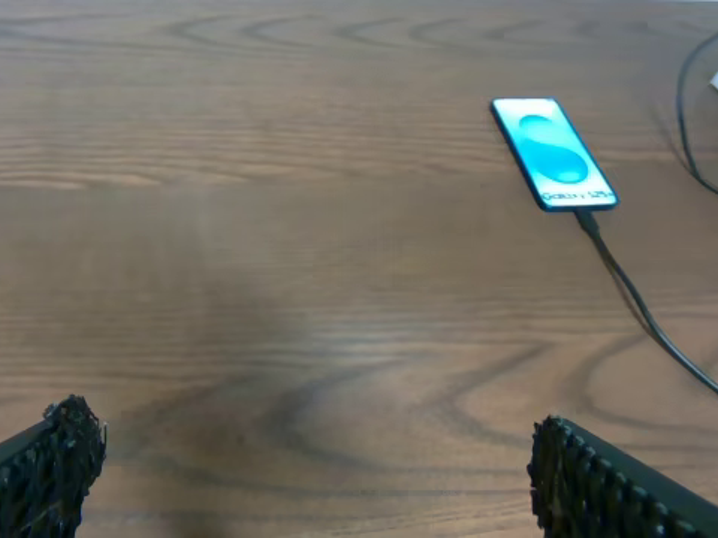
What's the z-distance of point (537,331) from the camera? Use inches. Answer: 14.7 inches.
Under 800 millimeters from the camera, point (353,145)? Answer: Yep.
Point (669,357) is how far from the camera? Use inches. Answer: 14.9 inches.
